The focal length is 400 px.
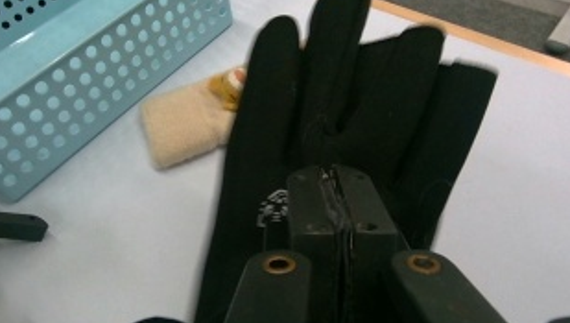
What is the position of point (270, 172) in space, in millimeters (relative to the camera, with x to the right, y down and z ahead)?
(-4, 3, 115)

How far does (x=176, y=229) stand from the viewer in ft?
0.954

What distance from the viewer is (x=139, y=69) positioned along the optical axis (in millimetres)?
351

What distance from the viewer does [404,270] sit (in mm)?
68

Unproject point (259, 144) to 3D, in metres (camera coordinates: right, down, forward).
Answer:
(-0.007, -0.005, 0.114)

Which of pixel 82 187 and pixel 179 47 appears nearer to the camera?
pixel 82 187

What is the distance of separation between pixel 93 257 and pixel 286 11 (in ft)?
0.978

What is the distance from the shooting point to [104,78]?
0.327m

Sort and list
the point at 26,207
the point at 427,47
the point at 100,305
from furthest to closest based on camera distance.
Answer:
the point at 26,207 → the point at 100,305 → the point at 427,47

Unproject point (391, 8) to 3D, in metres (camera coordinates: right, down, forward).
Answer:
(0.112, -0.160, 0.423)

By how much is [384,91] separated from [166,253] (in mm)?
220

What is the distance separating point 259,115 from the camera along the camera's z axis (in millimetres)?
114

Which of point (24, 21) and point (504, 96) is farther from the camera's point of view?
point (24, 21)

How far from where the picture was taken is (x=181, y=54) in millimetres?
383

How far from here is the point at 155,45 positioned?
35.3cm

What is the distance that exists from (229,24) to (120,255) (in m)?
0.253

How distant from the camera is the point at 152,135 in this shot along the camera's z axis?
0.318 meters

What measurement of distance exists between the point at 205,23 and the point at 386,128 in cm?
31.9

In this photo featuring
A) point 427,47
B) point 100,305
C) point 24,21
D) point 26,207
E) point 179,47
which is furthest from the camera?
point 24,21

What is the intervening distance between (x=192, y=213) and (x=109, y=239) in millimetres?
62

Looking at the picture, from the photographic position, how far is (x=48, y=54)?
0.421 meters

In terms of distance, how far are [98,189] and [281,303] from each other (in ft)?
0.975

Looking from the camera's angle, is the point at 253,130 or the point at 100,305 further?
the point at 100,305
